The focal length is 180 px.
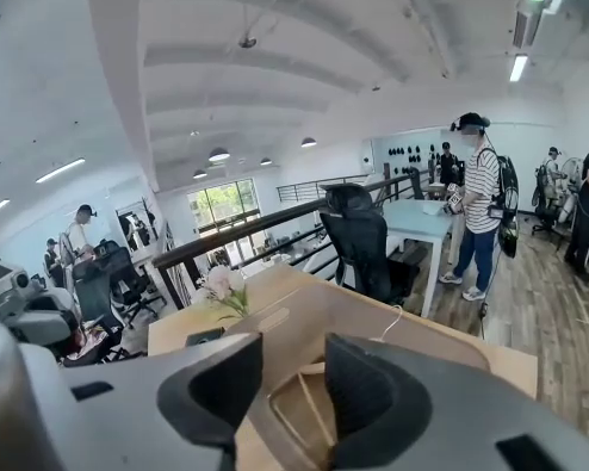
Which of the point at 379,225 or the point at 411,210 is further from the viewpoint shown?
the point at 411,210

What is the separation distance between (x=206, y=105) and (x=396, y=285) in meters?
5.180

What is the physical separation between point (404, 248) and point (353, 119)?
5078mm

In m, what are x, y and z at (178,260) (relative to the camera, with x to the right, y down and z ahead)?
(-0.619, 0.127, 0.855)

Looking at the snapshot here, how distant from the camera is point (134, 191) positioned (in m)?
3.809

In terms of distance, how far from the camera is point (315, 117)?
6216 mm

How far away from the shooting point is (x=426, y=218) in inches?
51.35

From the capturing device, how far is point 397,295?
1.076 meters

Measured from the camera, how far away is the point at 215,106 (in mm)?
3823

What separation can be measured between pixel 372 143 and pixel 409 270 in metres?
6.376

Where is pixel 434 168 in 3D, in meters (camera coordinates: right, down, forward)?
(3.781, -1.863, 4.039)

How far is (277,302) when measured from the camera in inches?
14.23

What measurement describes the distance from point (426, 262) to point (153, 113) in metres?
5.844

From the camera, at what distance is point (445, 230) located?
3.415ft

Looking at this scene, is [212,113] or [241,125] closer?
[212,113]

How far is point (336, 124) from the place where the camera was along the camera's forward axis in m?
5.842

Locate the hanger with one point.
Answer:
(307, 404)

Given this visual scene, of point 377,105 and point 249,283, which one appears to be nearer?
point 249,283
